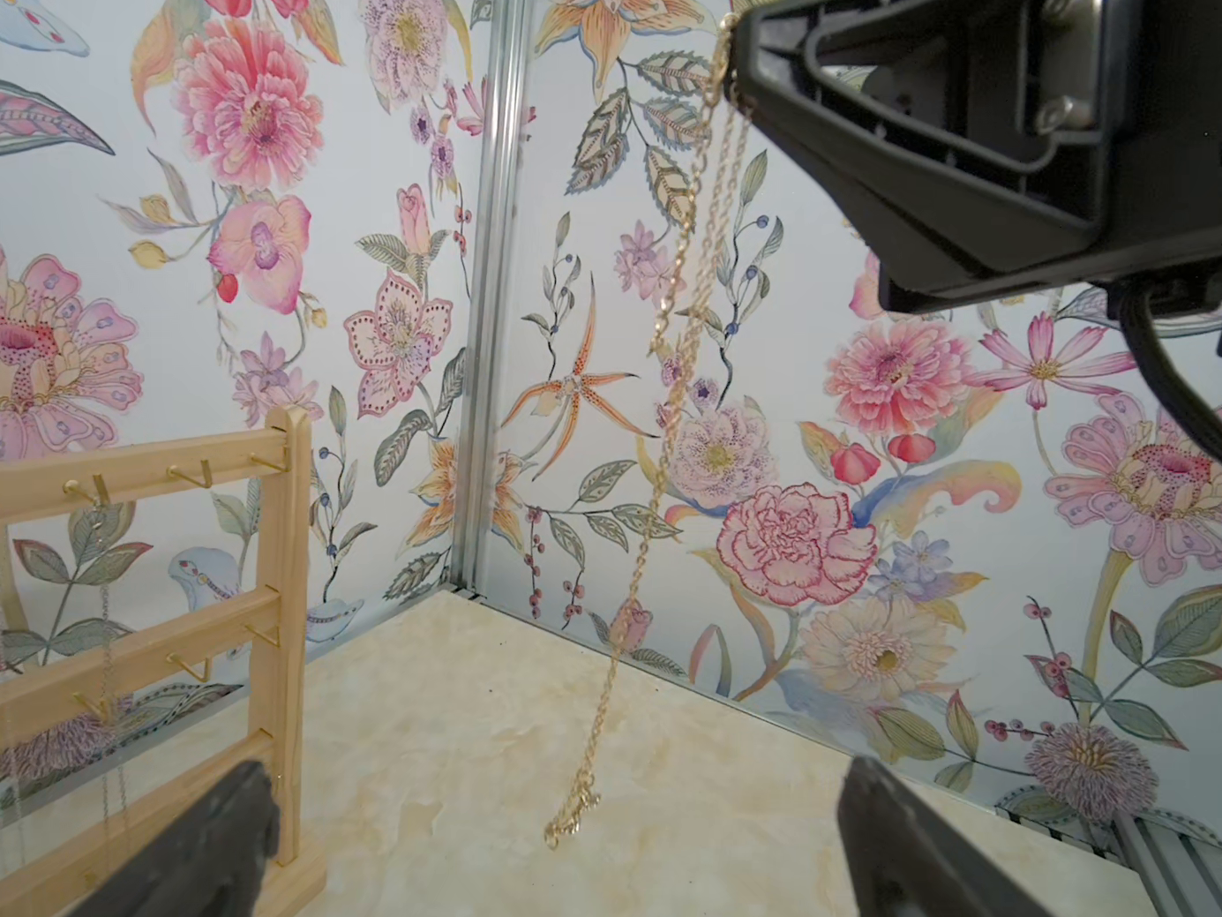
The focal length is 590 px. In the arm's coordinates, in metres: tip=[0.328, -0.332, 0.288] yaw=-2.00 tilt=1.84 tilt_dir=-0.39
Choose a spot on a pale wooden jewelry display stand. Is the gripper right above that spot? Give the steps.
Pale wooden jewelry display stand: pixel (83, 481)
Spot straight below the gripper: below the image
Gap right in the image ≈ -0.202 m
Gap up in the image ≈ 0.160 m
Image right, in the arm's axes = (cos(yaw), sin(yaw)) = (cos(-2.00), sin(-2.00)) = (-0.416, -0.909)
Image up, in the arm's axes = (-sin(yaw), cos(yaw)) = (0.909, -0.416)
Move = gap right × image right + gap up × image up = -0.202 × (-0.416, -0.909) + 0.160 × (0.909, -0.416) = (0.229, 0.117) m
Target = tip + move = (0.328, -0.332) + (0.229, 0.117) = (0.557, -0.215) m
Length of the move = √(0.229² + 0.117²) = 0.257 m
Lined up (within 0.02 m)? 0.257 ≥ 0.02, so no
